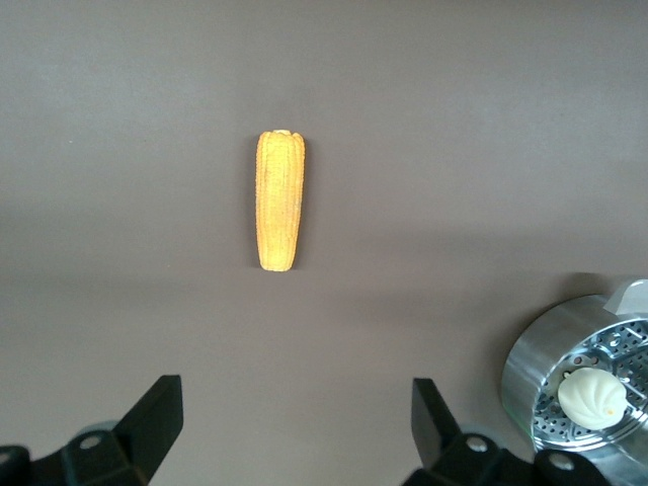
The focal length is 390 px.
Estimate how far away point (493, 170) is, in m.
0.465
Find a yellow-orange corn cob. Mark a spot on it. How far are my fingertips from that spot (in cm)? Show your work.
Where the fingertips would meet: at (300, 387), depth ≈ 16.4 cm
Yellow-orange corn cob: at (279, 149), depth ≈ 40.1 cm
Forward = object depth − fingertip depth = 40.1 − 16.4 = 23.7 cm
Right of the fingertips ≈ -3.7 cm
Down from the fingertips ≈ -15.7 cm
Total distance = √(forward² + right² + down²) = √(23.7² + (-3.7)² + (-15.7)²) = 28.7 cm
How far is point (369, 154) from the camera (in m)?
0.452
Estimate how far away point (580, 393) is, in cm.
50.3
